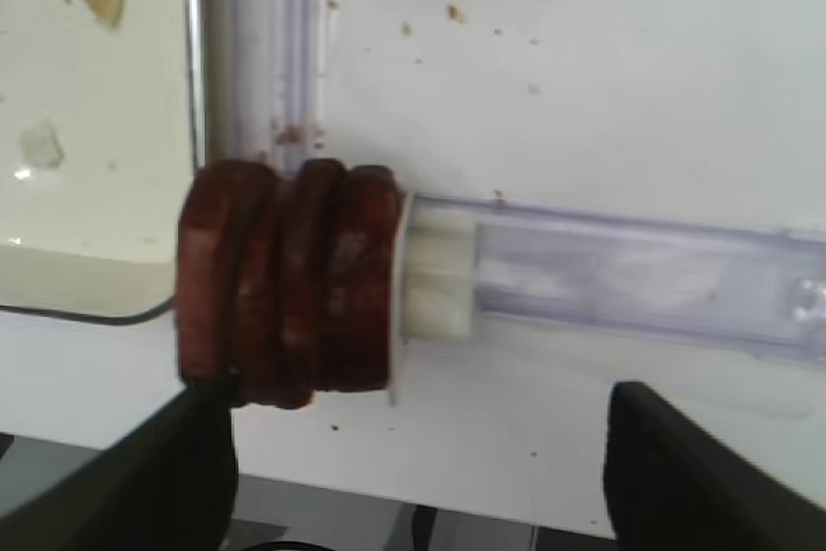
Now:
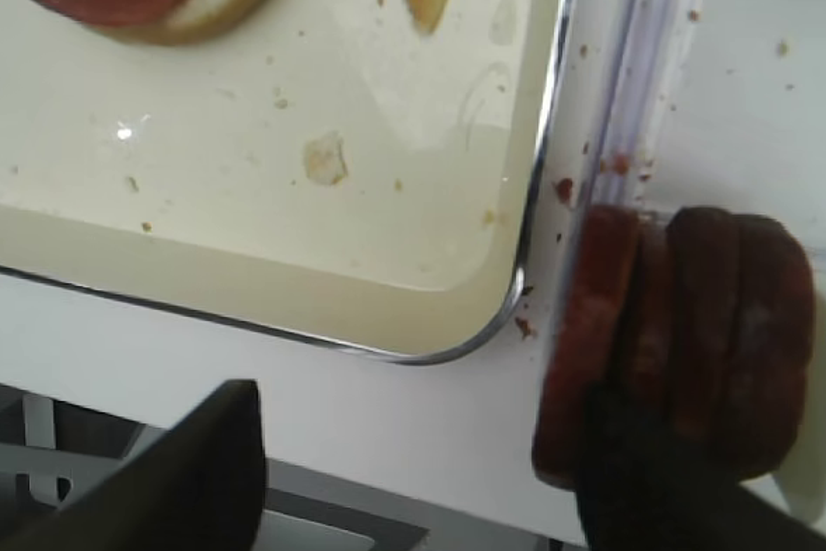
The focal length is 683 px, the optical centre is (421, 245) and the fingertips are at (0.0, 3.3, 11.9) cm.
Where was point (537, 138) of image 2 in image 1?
[194, 111]
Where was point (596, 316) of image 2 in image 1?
[200, 247]
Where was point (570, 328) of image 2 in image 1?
[182, 260]
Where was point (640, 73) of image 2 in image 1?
[295, 56]
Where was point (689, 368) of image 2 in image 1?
[283, 285]
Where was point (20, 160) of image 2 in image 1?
out of view
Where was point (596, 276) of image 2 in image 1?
[198, 214]
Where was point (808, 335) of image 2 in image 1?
[388, 251]
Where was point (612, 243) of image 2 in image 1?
[216, 186]
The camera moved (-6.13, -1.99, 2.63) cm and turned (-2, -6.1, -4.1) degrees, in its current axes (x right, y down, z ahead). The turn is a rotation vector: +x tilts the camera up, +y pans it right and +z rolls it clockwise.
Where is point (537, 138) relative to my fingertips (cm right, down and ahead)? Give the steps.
Match in image 1: (194, 111)
Lens distortion: small
With the camera's turn undone = (194, 111) rotated by (2, 6.1, 4.1) degrees = (281, 77)
Shift in x = 281 − 537 = -256 px
Pixels from centre = 281 − 421 = -140 px
Depth = (focal length × move right − pixels from centre × move ahead) ÷ shift = (683 × (-6.13) − (-140) × 2.63) ÷ (-256) = (-4186.79 − (-368.2)) ÷ (-256) = -3818.59 ÷ (-256) = 14.9 cm
Right of the camera = (x − centre x) × depth ÷ focal length = (537 − 421) × 14.9 ÷ 683 = 2.5 cm
Down from the camera = (y − centre y) × depth ÷ focal length = (138 − 245) × 14.9 ÷ 683 = -2.3 cm
From the fingertips = (right, down, depth) − fingertips = (2.5, -2.3, 14.9) − (0.0, 3.3, 11.9) = (2.5, -5.6, 3.0) cm
Would closing now pinch that exact spot? no
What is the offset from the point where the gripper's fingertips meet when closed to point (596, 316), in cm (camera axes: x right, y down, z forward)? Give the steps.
Match in image 1: (200, 247)
Lens distortion: small
With the camera's turn undone = (200, 247) rotated by (2, 6.1, 4.1) degrees = (279, 211)
Shift in x = 279 − 596 = -317 px
Pixels from centre = 279 − 421 = -142 px
Depth = (focal length × move right − pixels from centre × move ahead) ÷ shift = (683 × (-6.13) − (-142) × 2.63) ÷ (-317) = (-4186.79 − (-373.46)) ÷ (-317) = -3813.33 ÷ (-317) = 12.0 cm
Right of the camera = (x − centre x) × depth ÷ focal length = (596 − 421) × 12.0 ÷ 683 = 3.1 cm
Down from the camera = (y − centre y) × depth ÷ focal length = (316 − 245) × 12.0 ÷ 683 = 1.2 cm
From the fingertips = (right, down, depth) − fingertips = (3.1, 1.2, 12.0) − (0.0, 3.3, 11.9) = (3.1, -2.1, 0.1) cm
Would closing now pinch that exact spot? no
